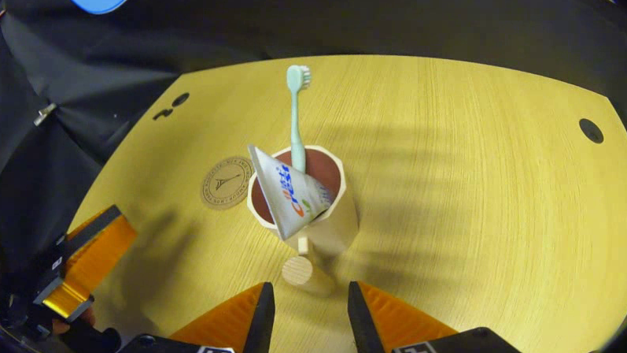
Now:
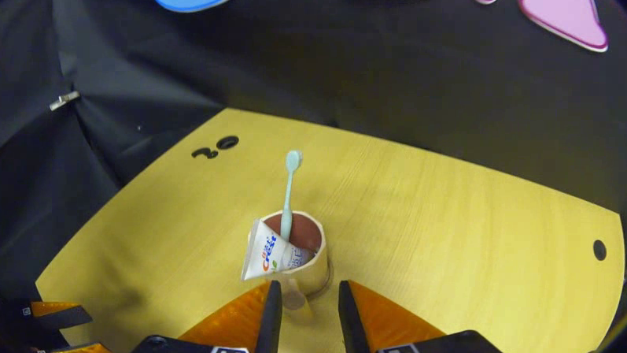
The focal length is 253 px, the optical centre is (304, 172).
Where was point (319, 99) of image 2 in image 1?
[237, 40]
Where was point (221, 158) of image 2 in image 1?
[176, 113]
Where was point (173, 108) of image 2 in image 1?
[135, 89]
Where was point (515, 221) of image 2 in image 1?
[456, 100]
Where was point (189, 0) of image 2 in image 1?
[110, 2]
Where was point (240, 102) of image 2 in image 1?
[191, 66]
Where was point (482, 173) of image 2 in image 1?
[412, 63]
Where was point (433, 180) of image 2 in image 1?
[355, 78]
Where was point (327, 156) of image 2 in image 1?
[257, 85]
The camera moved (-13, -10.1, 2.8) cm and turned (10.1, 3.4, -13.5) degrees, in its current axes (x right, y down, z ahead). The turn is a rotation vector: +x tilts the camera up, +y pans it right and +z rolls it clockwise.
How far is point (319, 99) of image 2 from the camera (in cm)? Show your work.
Same point in image 1: (237, 40)
Lens distortion: too large to triangulate
Depth: about 46.8 cm
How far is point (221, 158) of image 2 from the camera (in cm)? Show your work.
Same point in image 1: (176, 113)
Lens distortion: too large to triangulate
Depth: about 52.3 cm
